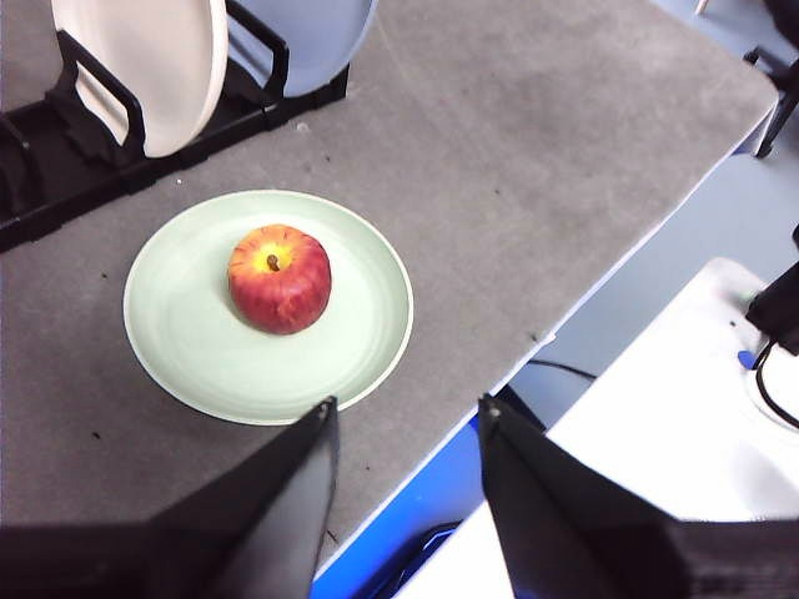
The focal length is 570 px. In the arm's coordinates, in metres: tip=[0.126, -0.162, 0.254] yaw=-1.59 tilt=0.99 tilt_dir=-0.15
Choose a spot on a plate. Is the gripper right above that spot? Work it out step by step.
Plate: pixel (231, 371)
Going straight down, the gripper lands at: (327, 588)
Offset right in the picture ≈ -0.076 m
Offset up in the picture ≈ 0.130 m
Picture right, in the arm's axes = (cos(yaw), sin(yaw)) = (cos(-1.59), sin(-1.59)) = (-0.019, -1.000)
Picture up, in the arm's axes = (-sin(yaw), cos(yaw)) = (1.000, -0.019)
Move = offset right × picture right + offset up × picture up = -0.076 × (-0.019, -1.000) + 0.130 × (1.000, -0.019) = (0.131, 0.074) m
New position = tip + move = (0.126, -0.162) + (0.131, 0.074) = (0.257, -0.088) m
Length of the move = √(0.131² + 0.074²) = 0.150 m
Lined up (within 0.02 m)? 0.150 ≥ 0.02, so no
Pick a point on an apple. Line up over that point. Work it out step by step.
Apple: pixel (279, 267)
Going straight down, the gripper lands at: (327, 588)
Offset right in the picture ≈ -0.050 m
Offset up in the picture ≈ 0.177 m
Picture right, in the arm's axes = (cos(yaw), sin(yaw)) = (cos(-1.59), sin(-1.59)) = (-0.019, -1.000)
Picture up, in the arm's axes = (-sin(yaw), cos(yaw)) = (1.000, -0.019)
Move = offset right × picture right + offset up × picture up = -0.050 × (-0.019, -1.000) + 0.177 × (1.000, -0.019) = (0.178, 0.047) m
New position = tip + move = (0.126, -0.162) + (0.178, 0.047) = (0.304, -0.115) m
Length of the move = √(0.178² + 0.047²) = 0.184 m
Lined up before moving (within 0.02 m)? 0.184 ≥ 0.02, so no
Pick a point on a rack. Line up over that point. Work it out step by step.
Rack: pixel (65, 165)
Going straight down, the gripper lands at: (327, 588)
Offset right in the picture ≈ -0.228 m
Offset up in the picture ≈ 0.292 m
Picture right, in the arm's axes = (cos(yaw), sin(yaw)) = (cos(-1.59), sin(-1.59)) = (-0.019, -1.000)
Picture up, in the arm's axes = (-sin(yaw), cos(yaw)) = (1.000, -0.019)
Move = offset right × picture right + offset up × picture up = -0.228 × (-0.019, -1.000) + 0.292 × (1.000, -0.019) = (0.296, 0.222) m
New position = tip + move = (0.126, -0.162) + (0.296, 0.222) = (0.422, 0.060) m
Length of the move = √(0.296² + 0.222²) = 0.370 m
Lined up before moving (within 0.02 m)? 0.370 ≥ 0.02, so no
